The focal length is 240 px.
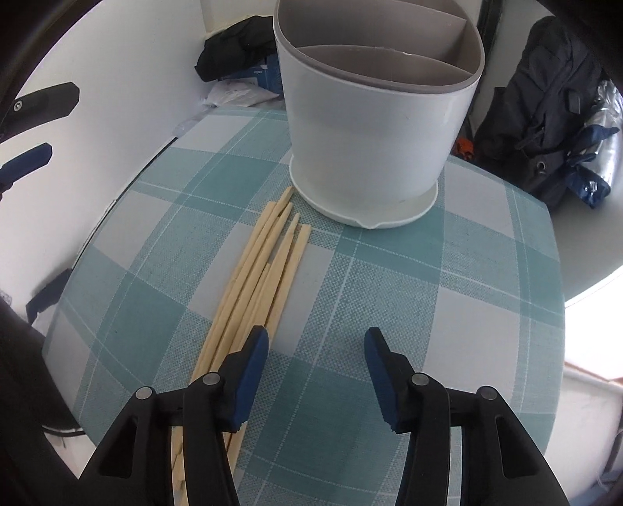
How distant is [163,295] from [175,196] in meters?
0.095

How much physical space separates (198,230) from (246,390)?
0.432ft

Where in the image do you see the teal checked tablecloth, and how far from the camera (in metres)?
(389, 292), 0.142 metres

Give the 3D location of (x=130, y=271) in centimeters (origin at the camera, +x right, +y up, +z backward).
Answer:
(-14.9, -0.1, -14.7)

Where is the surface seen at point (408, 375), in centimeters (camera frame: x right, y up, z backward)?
(3.3, -3.8, -7.7)

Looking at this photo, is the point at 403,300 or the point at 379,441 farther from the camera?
the point at 403,300

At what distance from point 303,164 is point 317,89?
0.194ft

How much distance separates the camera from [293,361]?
12.4 centimetres

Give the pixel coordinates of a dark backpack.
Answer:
[545, 97]

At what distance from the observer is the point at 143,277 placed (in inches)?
5.72

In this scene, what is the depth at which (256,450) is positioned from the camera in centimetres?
9.9

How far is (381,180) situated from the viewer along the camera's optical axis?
119 millimetres

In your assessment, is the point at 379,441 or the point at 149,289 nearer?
the point at 379,441

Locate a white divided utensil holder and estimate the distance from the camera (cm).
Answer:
(370, 129), 9.1 cm

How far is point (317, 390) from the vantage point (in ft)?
0.381

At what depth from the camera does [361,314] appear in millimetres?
136

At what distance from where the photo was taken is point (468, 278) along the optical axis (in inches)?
5.70

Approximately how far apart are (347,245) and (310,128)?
79mm

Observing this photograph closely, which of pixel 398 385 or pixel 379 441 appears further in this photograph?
pixel 379 441

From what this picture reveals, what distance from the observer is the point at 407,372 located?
0.079 m
